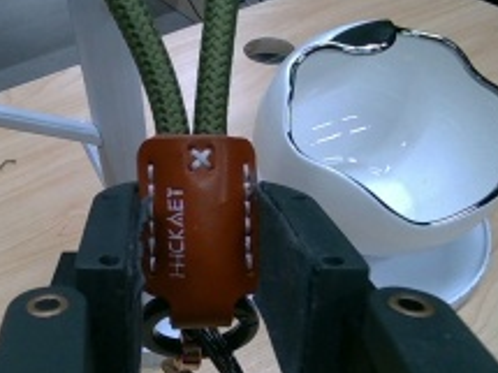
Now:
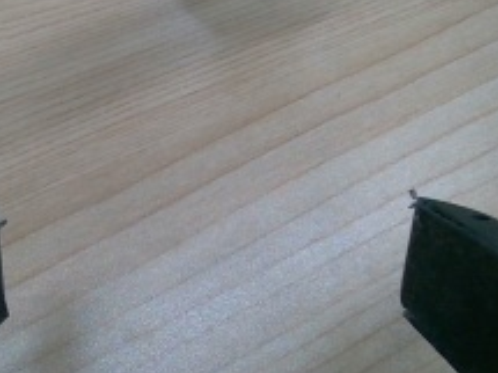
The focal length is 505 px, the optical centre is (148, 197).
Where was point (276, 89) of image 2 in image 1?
out of view
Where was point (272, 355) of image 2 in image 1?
out of view
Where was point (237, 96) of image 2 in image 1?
out of view
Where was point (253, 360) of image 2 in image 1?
out of view
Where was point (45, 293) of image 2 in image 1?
out of view
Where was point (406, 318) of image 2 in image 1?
out of view
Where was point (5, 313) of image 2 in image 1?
out of view
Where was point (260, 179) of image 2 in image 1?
out of view
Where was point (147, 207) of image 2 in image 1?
out of view
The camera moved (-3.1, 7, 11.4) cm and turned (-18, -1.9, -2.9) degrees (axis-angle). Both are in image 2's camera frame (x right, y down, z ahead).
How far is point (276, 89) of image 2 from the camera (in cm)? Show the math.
In image 1: out of view, so can't triangulate
Depth by eye ≈ 14.9 cm
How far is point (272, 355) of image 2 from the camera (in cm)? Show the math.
In image 1: out of view, so can't triangulate
Depth by eye ≈ 11.6 cm
